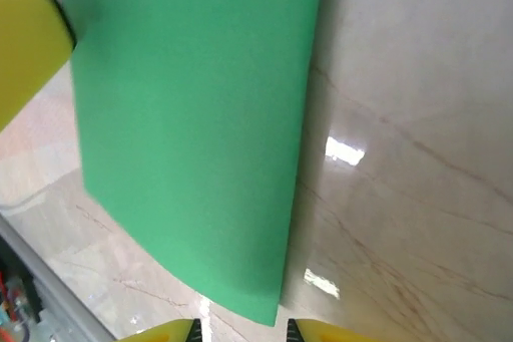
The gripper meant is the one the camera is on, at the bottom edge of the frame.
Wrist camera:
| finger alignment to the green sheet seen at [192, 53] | left 1.2 cm, up 6.0 cm |
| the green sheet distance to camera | 9.1 cm |
